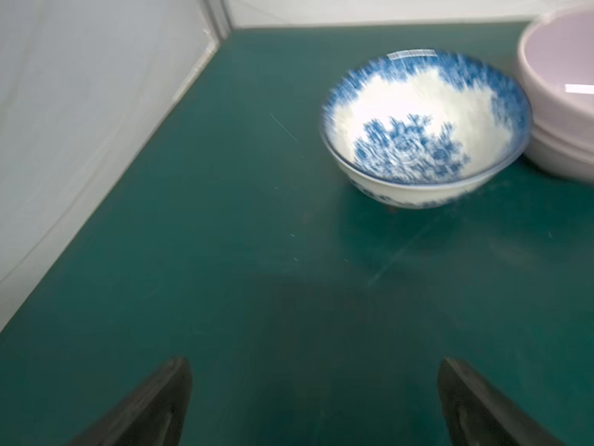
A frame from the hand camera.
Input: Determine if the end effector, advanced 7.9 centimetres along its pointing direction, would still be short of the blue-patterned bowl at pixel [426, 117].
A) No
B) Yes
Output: B)
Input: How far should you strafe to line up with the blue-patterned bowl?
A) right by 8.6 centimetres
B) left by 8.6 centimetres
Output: A)
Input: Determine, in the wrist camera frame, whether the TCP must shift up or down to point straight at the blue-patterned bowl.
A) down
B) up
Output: B)
